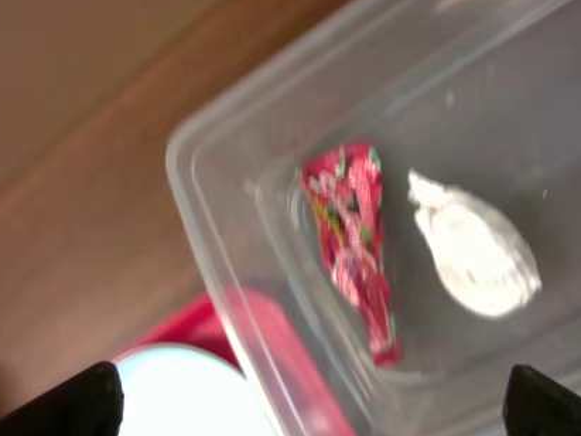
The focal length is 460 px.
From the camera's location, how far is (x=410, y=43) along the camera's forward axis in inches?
9.46

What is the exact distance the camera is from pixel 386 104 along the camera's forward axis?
292 millimetres

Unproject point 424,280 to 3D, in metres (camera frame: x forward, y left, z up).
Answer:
(0.276, -0.082, -0.038)

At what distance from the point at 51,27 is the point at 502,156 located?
1.000 ft

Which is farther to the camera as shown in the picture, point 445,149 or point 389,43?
point 445,149

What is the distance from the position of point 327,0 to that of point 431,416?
0.29 m

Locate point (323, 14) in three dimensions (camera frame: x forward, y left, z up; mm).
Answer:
(332, -24, 148)

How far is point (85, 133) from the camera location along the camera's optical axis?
401mm

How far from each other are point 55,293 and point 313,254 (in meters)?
0.23

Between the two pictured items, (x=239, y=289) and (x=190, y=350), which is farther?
(x=190, y=350)

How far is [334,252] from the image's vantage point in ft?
0.93

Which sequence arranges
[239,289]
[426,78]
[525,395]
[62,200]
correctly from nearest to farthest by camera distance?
[525,395] < [239,289] < [426,78] < [62,200]

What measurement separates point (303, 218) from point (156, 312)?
137 mm

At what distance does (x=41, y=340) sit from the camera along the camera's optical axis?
1.273ft

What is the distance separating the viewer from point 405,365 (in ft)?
0.90

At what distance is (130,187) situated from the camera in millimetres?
375

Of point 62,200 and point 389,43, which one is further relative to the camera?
point 62,200

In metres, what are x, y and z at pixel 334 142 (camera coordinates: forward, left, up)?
(0.302, -0.029, 0.050)

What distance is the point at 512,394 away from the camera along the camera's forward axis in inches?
3.54

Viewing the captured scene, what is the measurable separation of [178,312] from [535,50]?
29.5cm

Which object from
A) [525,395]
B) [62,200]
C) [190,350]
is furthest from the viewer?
[62,200]

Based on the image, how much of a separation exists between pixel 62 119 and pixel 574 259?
39.1 centimetres

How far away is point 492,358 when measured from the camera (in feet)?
0.84
